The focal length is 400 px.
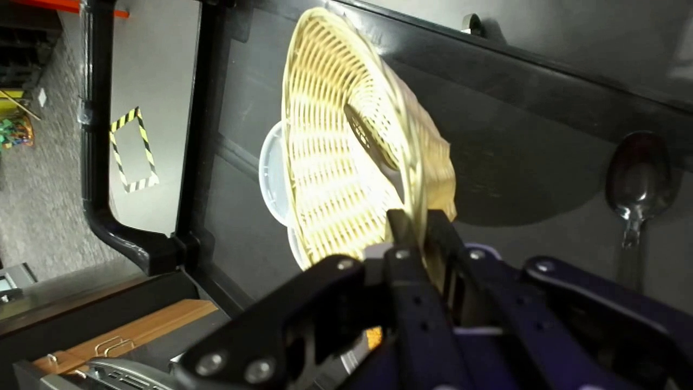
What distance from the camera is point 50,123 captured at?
3254 millimetres

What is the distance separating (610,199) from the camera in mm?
263

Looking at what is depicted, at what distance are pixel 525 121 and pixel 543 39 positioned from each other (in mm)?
56

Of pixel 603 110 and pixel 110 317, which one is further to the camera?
pixel 110 317

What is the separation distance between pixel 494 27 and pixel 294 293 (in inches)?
10.37

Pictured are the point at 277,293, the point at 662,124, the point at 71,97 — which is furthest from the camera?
the point at 71,97

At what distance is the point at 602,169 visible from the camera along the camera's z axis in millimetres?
264

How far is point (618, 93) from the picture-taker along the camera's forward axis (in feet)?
0.818

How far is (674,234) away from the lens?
0.808 feet

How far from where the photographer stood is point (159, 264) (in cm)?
57.1

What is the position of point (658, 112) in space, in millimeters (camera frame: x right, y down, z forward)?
(186, -49, 238)

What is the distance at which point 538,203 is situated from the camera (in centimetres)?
29.3

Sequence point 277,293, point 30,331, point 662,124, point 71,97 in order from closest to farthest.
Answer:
point 277,293, point 662,124, point 30,331, point 71,97

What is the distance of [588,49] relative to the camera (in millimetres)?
255

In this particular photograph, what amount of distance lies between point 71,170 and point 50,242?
128.0cm

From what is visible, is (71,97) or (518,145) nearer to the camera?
(518,145)

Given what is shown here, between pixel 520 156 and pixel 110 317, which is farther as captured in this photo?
pixel 110 317

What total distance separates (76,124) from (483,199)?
3.389 m

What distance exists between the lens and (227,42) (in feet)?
1.556

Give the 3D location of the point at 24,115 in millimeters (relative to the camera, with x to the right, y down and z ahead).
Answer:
(-2919, -720, 3595)

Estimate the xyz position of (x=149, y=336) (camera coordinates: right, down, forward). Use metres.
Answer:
(-0.934, 0.665, 1.875)

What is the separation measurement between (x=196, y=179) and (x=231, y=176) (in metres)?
0.076

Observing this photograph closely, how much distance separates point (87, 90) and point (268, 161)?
23.6cm
